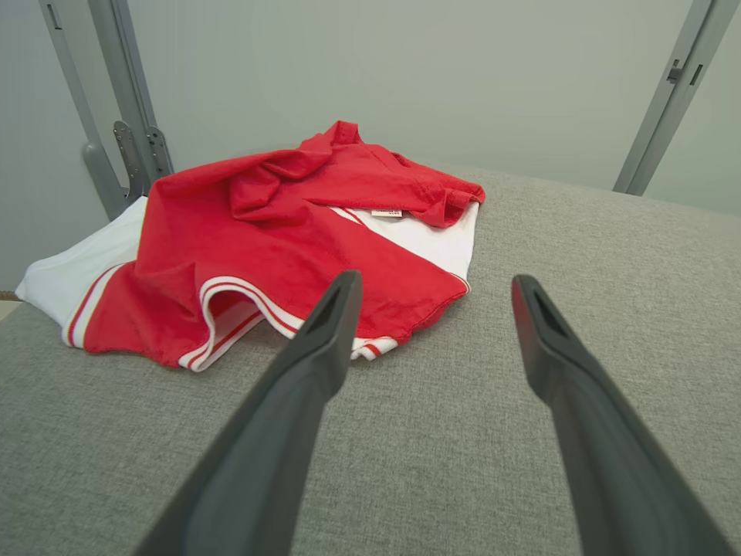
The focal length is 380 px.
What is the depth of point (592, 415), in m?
0.07
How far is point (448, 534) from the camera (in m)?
0.14
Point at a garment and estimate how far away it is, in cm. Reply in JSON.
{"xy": [263, 239], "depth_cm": 23.7}
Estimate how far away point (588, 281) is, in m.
0.27
